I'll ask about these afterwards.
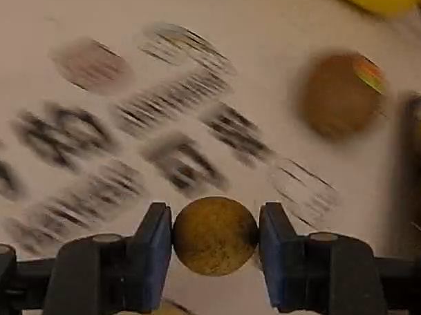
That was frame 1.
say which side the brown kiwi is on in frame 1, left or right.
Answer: Right.
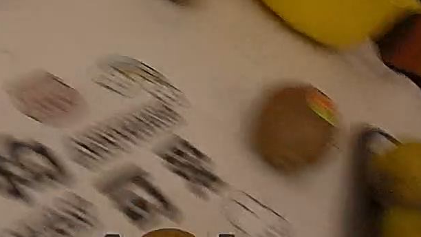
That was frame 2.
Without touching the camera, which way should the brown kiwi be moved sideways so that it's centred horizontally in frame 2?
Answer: Left.
